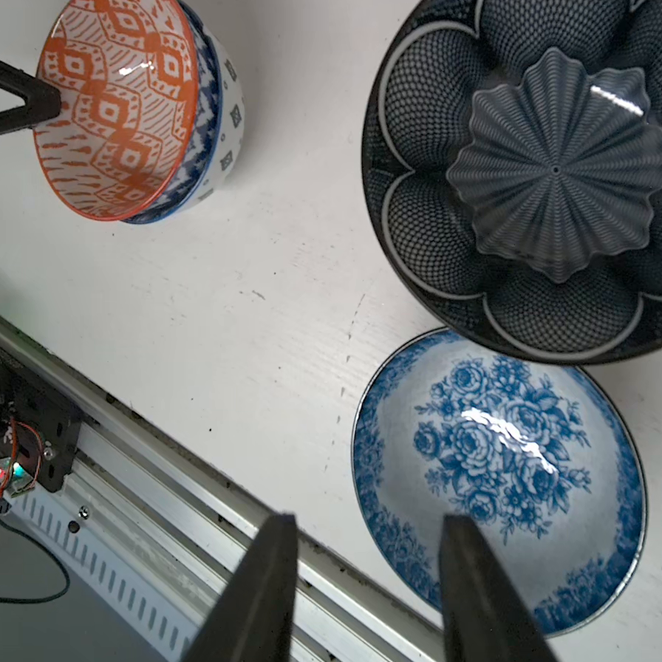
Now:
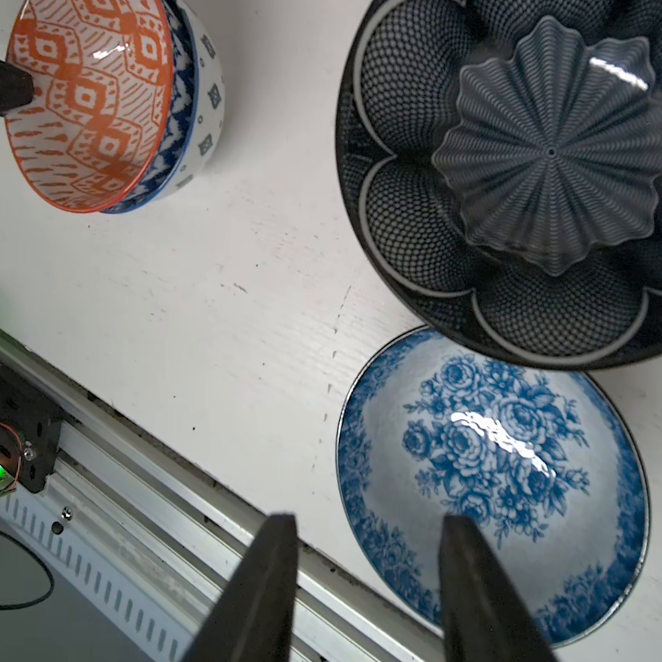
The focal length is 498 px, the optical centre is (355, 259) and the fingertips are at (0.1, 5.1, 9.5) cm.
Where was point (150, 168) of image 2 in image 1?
[172, 179]
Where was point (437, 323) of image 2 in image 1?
[452, 322]
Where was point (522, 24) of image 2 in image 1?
[530, 55]
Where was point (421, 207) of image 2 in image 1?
[437, 219]
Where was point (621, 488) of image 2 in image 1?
[621, 484]
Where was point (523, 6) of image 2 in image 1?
[531, 38]
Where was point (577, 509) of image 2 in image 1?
[579, 506]
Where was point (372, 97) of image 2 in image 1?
[394, 119]
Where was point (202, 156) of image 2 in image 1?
[223, 170]
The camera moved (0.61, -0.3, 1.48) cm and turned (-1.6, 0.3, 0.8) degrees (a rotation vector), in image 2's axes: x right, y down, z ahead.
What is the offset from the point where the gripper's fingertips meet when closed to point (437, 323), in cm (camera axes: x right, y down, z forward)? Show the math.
In image 1: (452, 322)
Lens distortion: small
Without the rotation = (452, 322) rotated by (1.6, -0.3, -0.8) degrees = (450, 307)
Parallax in y = 307 − 323 = -16 px
Pixels from centre = 307 − 259 = 48 px
Depth = (focal length × move down − pixels from centre × move ahead) ÷ parallax = (498 × (-0.3) − 48 × 1.48) ÷ (-16) = (-149.4 − 71.04) ÷ (-16) = -220.44 ÷ (-16) = 13.8 cm
Right of the camera = (x − centre x) × depth ÷ focal length = (437 − 355) × 13.8 ÷ 498 = 2.3 cm
Down from the camera = (y − centre y) × depth ÷ focal length = (323 − 259) × 13.8 ÷ 498 = 1.8 cm
Offset = (right, down, depth) − fingertips = (2.3, 1.8, 13.8) − (0.1, 5.1, 9.5) = (2.2, -3.3, 4.3) cm
If I closed now, would that point be between the fingertips? no
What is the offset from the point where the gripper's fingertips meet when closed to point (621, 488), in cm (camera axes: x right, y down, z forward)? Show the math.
In image 1: (621, 484)
Lens distortion: small
Without the rotation = (621, 484) rotated by (1.6, -0.3, -0.8) degrees = (617, 463)
Parallax in y = 463 − 488 = -25 px
Pixels from centre = 463 − 259 = 204 px
Depth = (focal length × move down − pixels from centre × move ahead) ÷ parallax = (498 × (-0.3) − 204 × 1.48) ÷ (-25) = (-149.4 − 301.92) ÷ (-25) = -451.32 ÷ (-25) = 18.1 cm
Right of the camera ≈ 9.7 cm
Down from the camera ≈ 7.7 cm
Offset = (right, down, depth) − fingertips = (9.7, 7.7, 18.1) − (0.1, 5.1, 9.5) = (9.6, 2.6, 8.6) cm
If I closed now, would that point be between the fingertips? no
